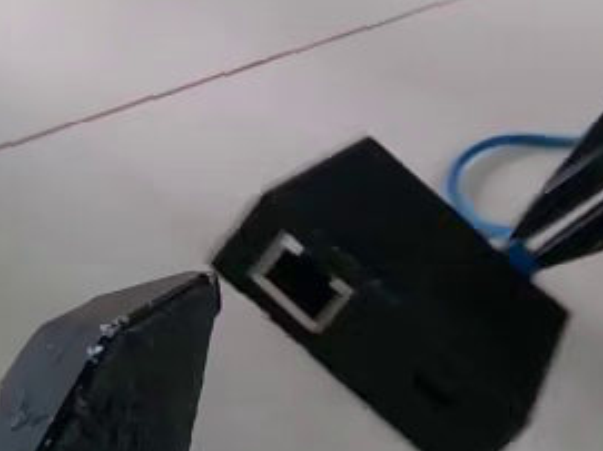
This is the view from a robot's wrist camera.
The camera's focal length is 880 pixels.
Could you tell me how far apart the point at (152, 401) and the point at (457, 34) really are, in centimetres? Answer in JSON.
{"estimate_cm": 42.2}
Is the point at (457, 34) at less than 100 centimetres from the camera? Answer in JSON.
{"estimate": true}
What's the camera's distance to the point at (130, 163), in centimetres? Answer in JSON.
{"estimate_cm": 31.8}
